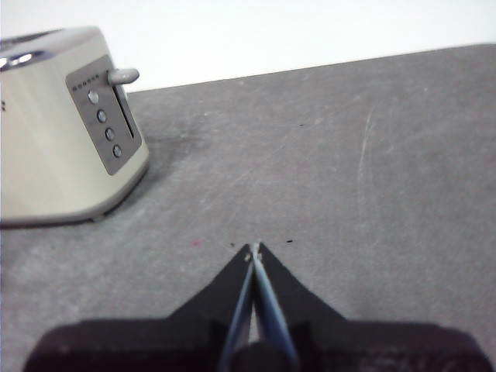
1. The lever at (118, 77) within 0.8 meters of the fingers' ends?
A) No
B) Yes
B
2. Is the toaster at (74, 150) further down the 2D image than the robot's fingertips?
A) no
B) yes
A
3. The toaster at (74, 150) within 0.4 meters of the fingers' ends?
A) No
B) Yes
B
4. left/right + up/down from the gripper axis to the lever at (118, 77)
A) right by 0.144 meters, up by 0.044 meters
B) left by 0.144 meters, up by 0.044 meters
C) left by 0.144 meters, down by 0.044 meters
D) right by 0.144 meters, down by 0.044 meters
B
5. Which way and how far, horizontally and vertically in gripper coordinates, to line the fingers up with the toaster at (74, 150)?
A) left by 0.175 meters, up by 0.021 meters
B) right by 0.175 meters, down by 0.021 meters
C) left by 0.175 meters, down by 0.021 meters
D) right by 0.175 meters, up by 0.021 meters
C
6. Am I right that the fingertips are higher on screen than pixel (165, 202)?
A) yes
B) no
B
